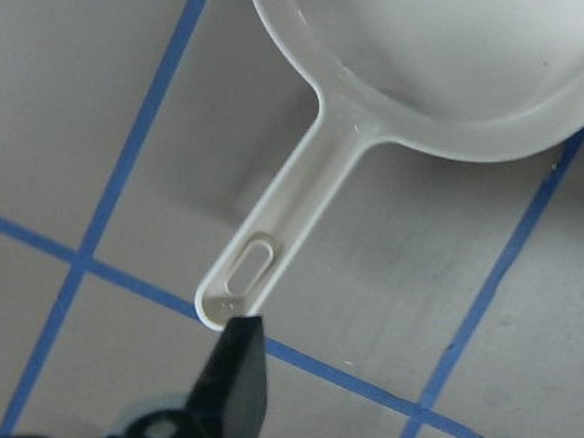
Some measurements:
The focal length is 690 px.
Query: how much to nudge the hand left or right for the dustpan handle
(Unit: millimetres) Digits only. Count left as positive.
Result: 77
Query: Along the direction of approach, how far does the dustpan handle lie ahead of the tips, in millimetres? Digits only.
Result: 186
